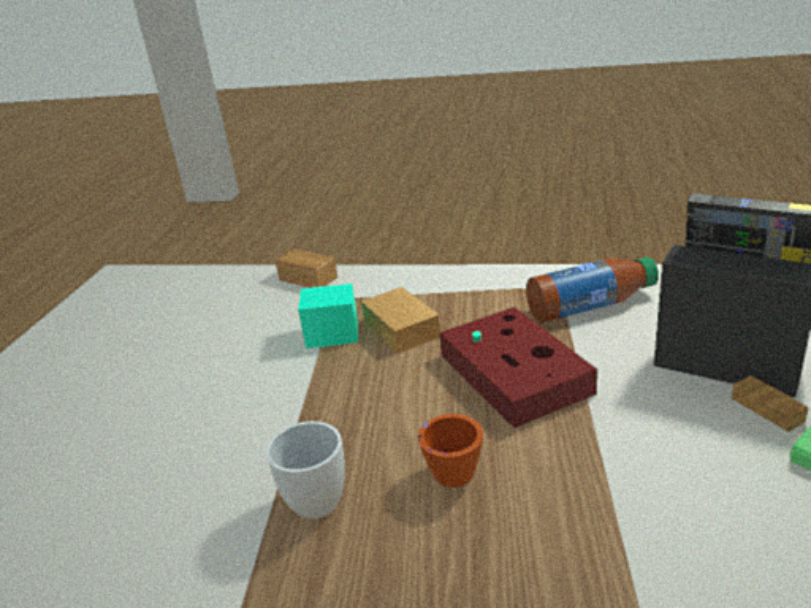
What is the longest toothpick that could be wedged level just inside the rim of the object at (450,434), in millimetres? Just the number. 39
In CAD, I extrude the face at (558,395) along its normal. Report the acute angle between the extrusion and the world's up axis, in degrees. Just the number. 89
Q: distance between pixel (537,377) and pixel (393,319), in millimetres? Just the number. 168
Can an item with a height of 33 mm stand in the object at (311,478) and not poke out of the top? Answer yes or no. yes
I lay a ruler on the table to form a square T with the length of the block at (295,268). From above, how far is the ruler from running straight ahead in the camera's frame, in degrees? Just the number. 34
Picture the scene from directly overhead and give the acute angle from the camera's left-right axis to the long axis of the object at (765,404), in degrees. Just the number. 61
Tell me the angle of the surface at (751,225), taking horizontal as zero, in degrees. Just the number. 79
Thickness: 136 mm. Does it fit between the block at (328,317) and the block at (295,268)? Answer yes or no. no
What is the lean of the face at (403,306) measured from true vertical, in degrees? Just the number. 90
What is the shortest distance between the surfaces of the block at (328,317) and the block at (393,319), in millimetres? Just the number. 6
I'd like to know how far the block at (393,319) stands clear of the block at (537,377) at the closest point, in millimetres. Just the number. 29
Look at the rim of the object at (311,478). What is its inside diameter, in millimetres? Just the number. 48
